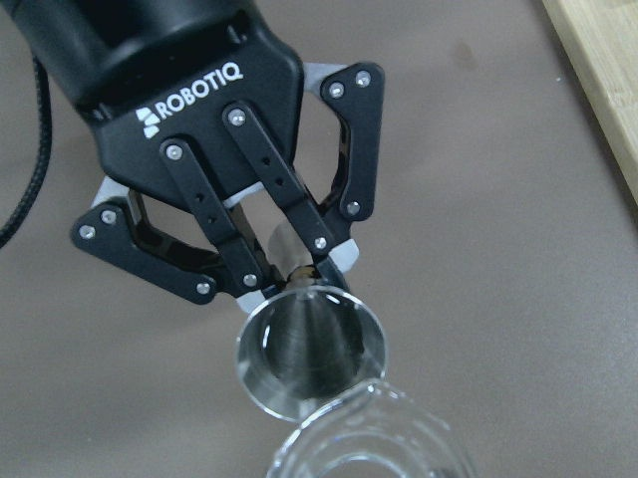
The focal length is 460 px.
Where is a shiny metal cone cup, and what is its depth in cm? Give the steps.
Pixel: (313, 341)
Edge pixels: (241, 383), (372, 313)
Size in pixels = sqrt((372 - 241)**2 + (383 - 313)**2) = 149 px
Real size ~ 4.7 cm
Depth = focal length * real size / size in pixels = 460 * 4.7 / 149 = 14.5 cm
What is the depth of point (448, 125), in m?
0.321
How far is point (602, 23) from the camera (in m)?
0.310
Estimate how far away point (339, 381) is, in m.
0.158
